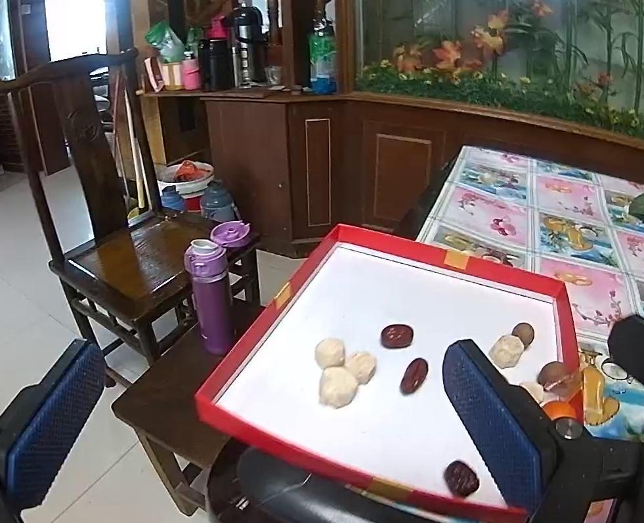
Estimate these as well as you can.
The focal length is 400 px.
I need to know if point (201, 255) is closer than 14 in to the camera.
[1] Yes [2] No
2
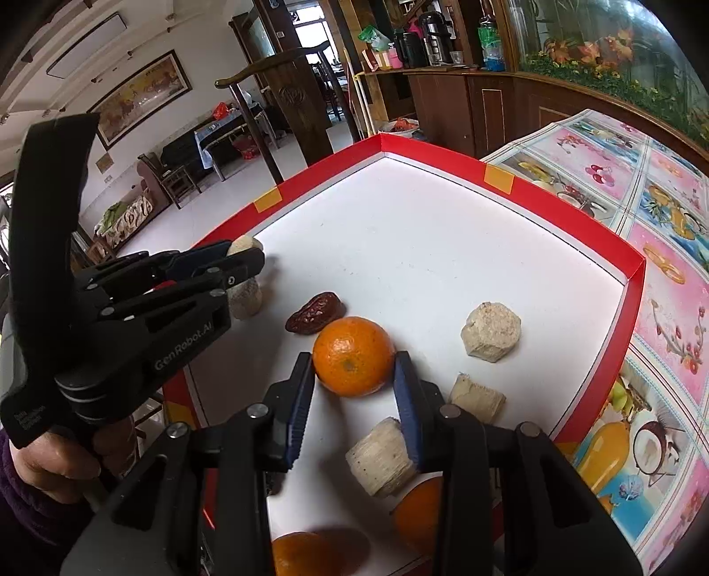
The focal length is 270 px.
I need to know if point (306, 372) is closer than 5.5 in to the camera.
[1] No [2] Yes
2
